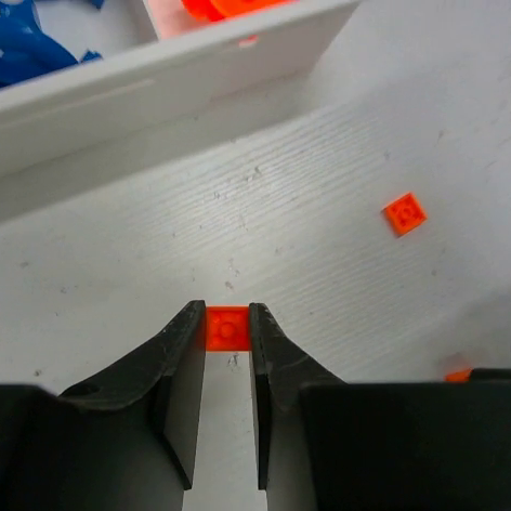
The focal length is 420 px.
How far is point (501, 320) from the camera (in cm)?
21.5
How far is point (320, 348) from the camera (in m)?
0.202
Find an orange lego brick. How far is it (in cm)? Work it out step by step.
Location: (227, 322)
Edge pixels: (228, 306), (228, 351)
Apparent size = 351 - 306 = 45 px
True size ~ 1.6 cm
Distance from the camera = focal length * true size / apparent size = 420 * 1.6 / 45 = 14.9 cm
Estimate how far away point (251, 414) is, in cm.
19.5
